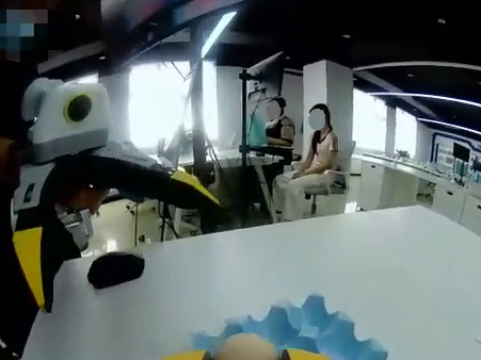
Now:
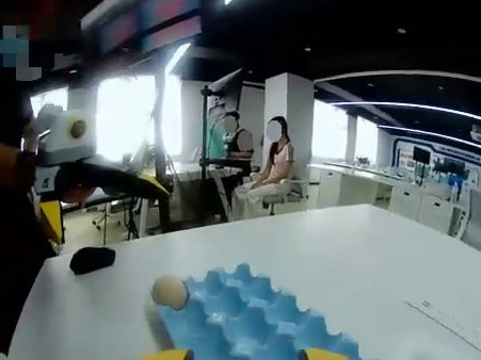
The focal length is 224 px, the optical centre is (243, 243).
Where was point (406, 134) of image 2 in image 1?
[445, 129]
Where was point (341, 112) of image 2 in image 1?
[380, 102]
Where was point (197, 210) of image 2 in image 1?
[238, 198]
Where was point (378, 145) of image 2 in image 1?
[417, 138]
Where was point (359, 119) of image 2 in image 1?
[398, 111]
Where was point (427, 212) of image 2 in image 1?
[469, 214]
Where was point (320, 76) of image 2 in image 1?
[359, 64]
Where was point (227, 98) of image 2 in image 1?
[267, 83]
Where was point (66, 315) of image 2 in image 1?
[81, 348]
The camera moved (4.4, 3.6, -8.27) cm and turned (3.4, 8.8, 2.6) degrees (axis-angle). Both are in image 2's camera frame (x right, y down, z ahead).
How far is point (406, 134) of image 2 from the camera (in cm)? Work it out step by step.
Same point in image 1: (445, 129)
Lens distortion: too large to triangulate
Estimated depth: about 508.9 cm
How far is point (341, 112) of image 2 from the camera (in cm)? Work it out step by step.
Same point in image 1: (380, 102)
Lens distortion: too large to triangulate
Estimated depth: about 513.8 cm
